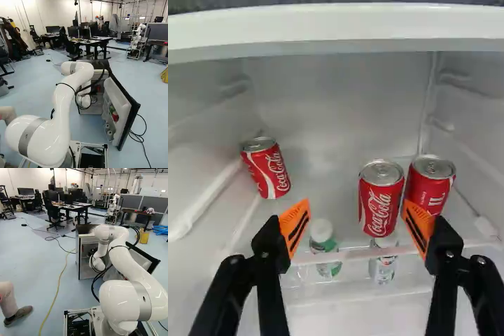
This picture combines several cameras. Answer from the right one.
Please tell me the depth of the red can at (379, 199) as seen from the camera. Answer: approximately 192 mm
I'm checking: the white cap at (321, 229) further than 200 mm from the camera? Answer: yes
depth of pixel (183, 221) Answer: approximately 196 mm
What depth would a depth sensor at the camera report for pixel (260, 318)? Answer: approximately 83 mm
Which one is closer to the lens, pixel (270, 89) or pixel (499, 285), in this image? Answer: pixel (499, 285)
